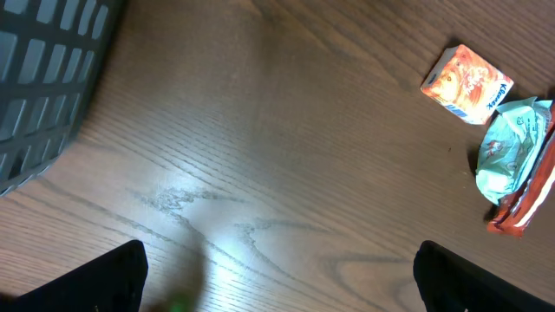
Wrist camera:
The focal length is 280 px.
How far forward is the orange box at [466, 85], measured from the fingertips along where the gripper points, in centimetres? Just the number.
21.2

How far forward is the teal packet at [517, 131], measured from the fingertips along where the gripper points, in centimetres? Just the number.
21.4

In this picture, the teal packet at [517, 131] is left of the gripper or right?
right

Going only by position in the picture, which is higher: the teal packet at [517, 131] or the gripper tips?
the teal packet at [517, 131]

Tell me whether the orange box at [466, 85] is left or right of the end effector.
right

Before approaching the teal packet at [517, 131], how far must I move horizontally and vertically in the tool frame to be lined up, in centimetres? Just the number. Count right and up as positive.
(25.8, -3.6)

